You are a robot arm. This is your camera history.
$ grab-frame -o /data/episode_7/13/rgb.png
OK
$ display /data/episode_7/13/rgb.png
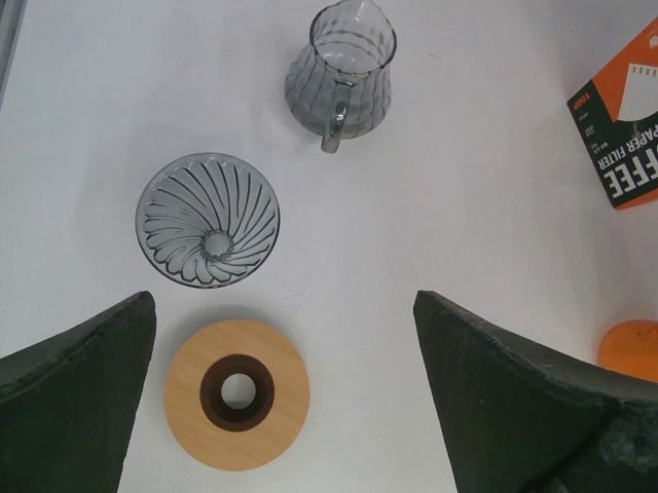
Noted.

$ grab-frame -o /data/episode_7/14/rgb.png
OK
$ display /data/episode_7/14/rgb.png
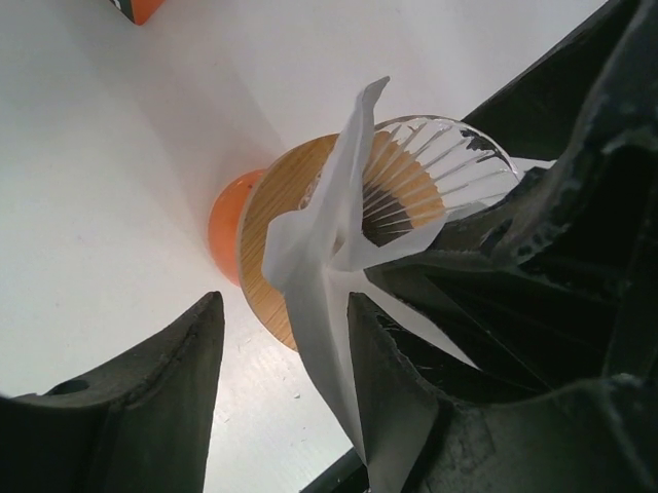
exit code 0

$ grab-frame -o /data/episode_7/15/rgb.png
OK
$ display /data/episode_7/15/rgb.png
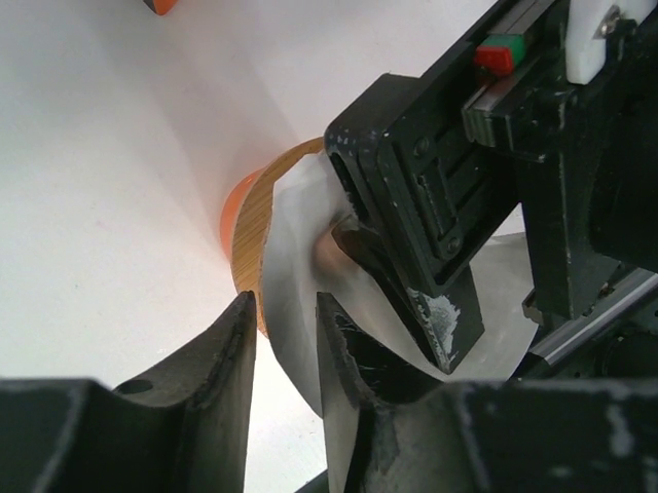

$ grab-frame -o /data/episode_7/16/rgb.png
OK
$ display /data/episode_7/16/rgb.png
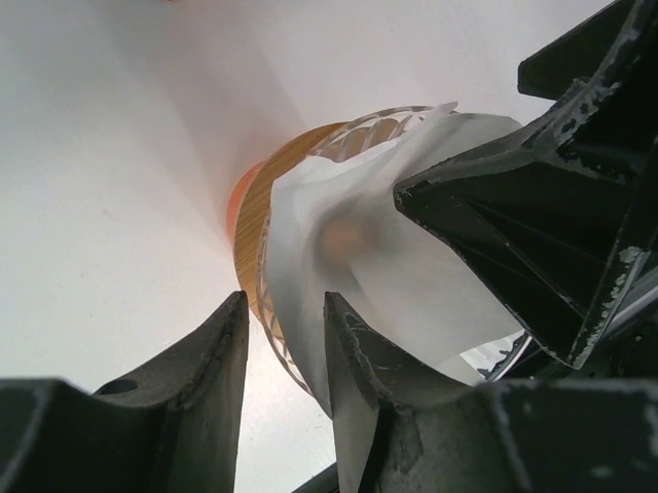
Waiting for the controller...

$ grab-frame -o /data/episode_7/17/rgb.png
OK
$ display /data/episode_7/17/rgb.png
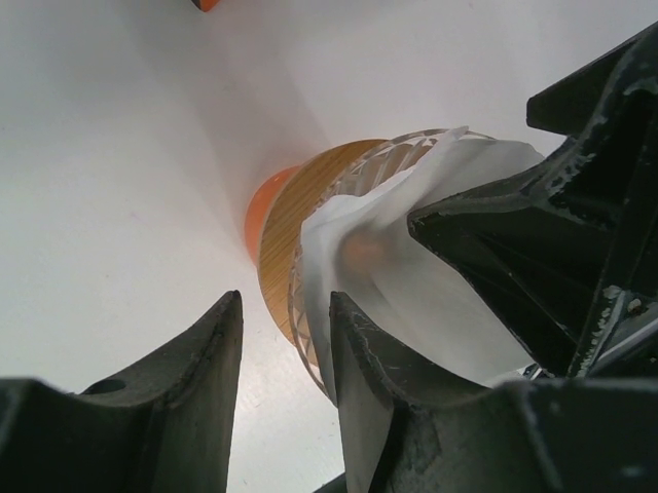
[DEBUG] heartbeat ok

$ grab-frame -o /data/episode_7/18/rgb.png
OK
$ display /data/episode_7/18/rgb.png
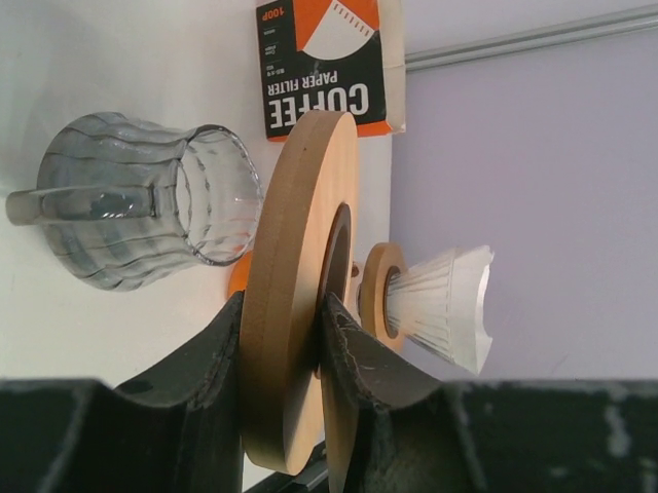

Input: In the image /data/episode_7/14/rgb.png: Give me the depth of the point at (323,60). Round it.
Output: 33 centimetres
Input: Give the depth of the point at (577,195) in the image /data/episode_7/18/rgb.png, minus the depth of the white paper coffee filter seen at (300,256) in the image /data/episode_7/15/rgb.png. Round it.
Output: 67 centimetres
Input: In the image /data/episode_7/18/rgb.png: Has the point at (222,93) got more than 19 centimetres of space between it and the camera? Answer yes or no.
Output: yes
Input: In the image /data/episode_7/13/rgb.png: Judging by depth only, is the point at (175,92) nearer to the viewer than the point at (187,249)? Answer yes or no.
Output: no
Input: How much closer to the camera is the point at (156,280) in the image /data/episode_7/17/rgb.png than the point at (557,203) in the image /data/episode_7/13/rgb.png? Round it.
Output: 18 centimetres
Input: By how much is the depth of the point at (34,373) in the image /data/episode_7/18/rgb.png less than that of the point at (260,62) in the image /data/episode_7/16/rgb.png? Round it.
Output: 6 centimetres
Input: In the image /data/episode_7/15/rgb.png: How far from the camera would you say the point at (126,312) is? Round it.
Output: 29 centimetres
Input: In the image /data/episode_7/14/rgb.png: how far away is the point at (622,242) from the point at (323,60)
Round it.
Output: 30 centimetres
